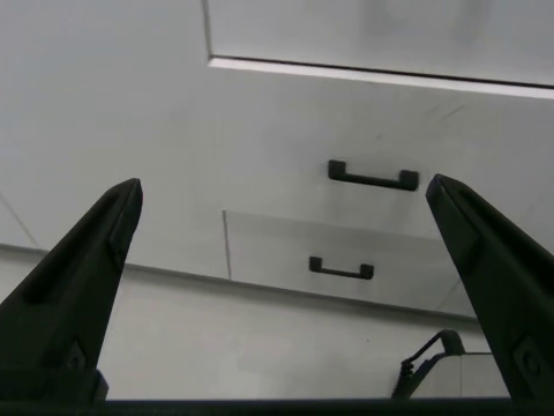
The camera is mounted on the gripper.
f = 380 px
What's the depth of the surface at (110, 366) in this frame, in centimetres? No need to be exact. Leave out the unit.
66

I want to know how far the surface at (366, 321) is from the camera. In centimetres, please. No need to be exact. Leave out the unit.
75

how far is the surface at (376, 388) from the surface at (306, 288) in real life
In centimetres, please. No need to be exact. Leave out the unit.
22

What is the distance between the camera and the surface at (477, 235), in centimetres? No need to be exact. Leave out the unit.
11

